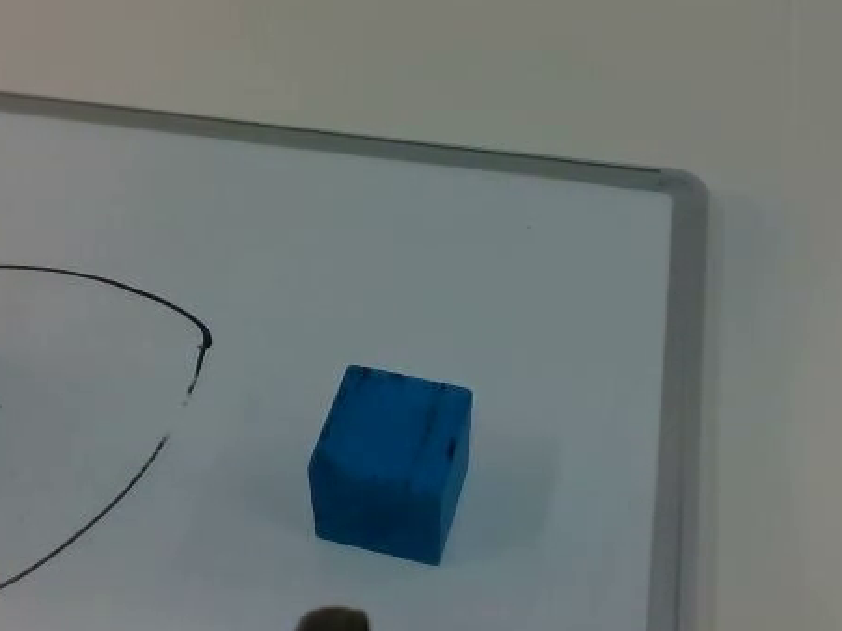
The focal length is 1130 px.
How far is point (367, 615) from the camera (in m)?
0.41
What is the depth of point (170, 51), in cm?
63.7
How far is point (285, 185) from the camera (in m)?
0.56
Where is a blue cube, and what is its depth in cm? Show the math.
Pixel: (390, 466)
Endpoints: (367, 550), (411, 377)
Span in pixels = √((411 - 367)² + (550 - 377)²) = 179 px
True span ≈ 6.7 cm
Depth = focal length × true span / span in pixels = 1130 × 6.7 / 179 = 42.3 cm
